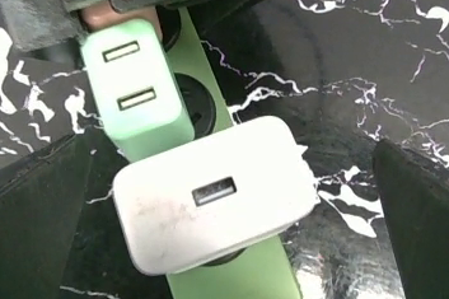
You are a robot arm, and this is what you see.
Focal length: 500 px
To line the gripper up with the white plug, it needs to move 1 cm left.
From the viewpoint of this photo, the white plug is 15 cm away.
